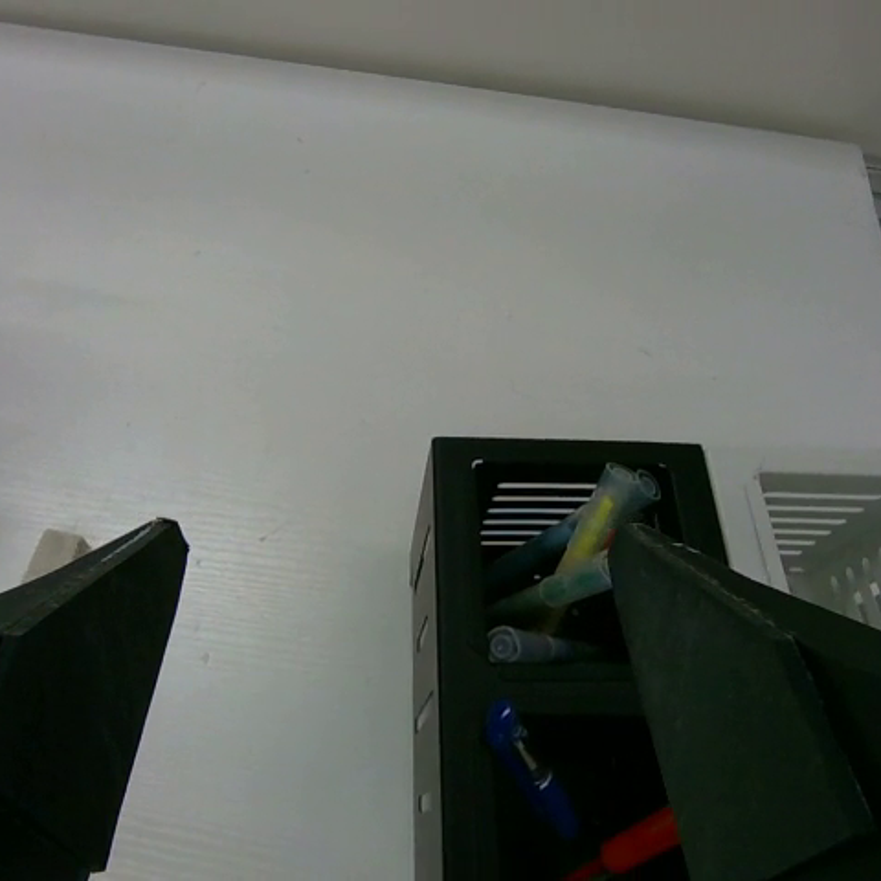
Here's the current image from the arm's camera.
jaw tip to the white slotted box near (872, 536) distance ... 26.8 centimetres
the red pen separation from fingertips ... 15.4 centimetres
